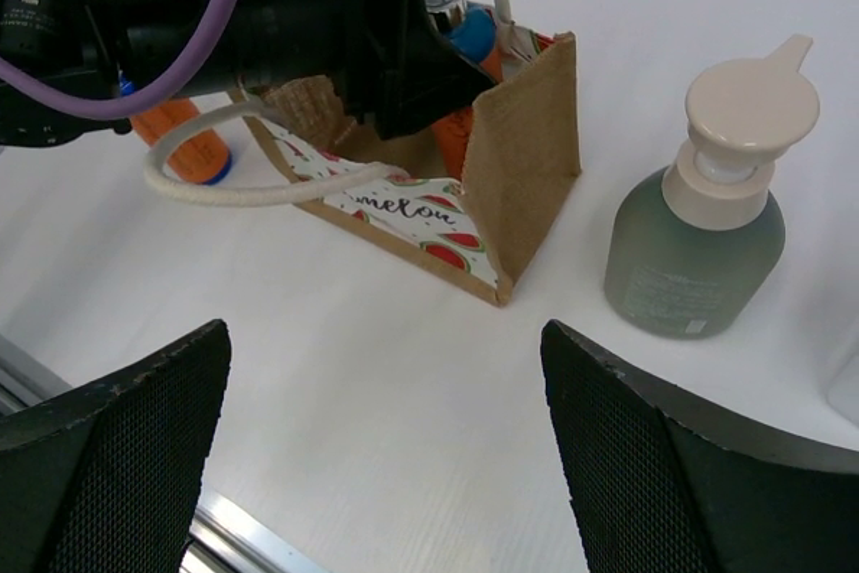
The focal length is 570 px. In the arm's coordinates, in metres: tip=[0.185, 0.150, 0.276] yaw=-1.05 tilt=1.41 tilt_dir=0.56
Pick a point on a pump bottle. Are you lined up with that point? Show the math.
Pump bottle: pixel (700, 230)
Where the gripper would land if lowered vertically: (483, 480)
Gap right in the picture ≈ 0.128 m
Gap up in the picture ≈ 0.090 m
Picture right, in the arm's axes = (cos(yaw), sin(yaw)) = (cos(-1.05), sin(-1.05)) = (0.498, -0.867)
Picture up, in the arm's axes = (-sin(yaw), cos(yaw)) = (0.867, 0.498)
Move = gap right × picture right + gap up × picture up = 0.128 × (0.498, -0.867) + 0.090 × (0.867, 0.498) = (0.142, -0.066) m
Goal = tip + move = (0.185, 0.150) + (0.142, -0.066) = (0.327, 0.084) m
Length of the move = √(0.142² + (-0.066)²) = 0.157 m
Lined up (within 0.02 m)? 0.157 ≥ 0.02, so no
